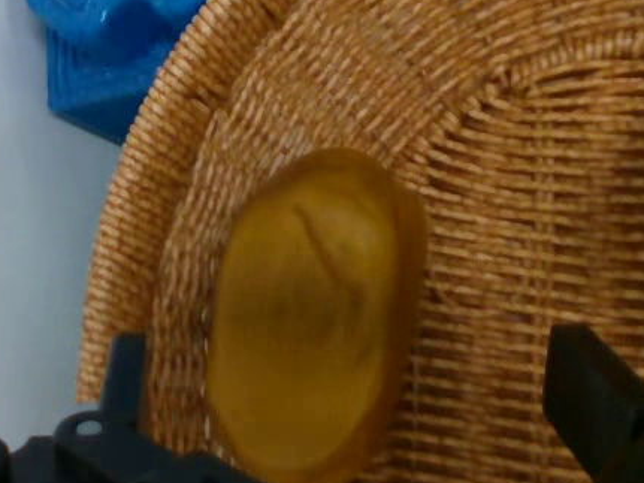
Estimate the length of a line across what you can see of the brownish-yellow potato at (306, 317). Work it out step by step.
Physical span ≈ 5.1 cm
Edge pixels: (215, 301), (409, 337)
Span in the image = sqrt((409 - 215)^2 + (337 - 301)^2) = 197 px
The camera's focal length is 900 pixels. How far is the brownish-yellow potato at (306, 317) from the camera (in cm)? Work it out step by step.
Depth = focal length * physical span / span in the image = 900 * 5.1 / 197 = 23.3 cm
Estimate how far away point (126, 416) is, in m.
0.142
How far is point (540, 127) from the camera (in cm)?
26.4
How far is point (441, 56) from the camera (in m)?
0.268
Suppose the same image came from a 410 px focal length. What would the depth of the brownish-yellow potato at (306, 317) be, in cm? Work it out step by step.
Depth = focal length * physical span / span in the image = 410 * 5.1 / 197 = 10.6 cm
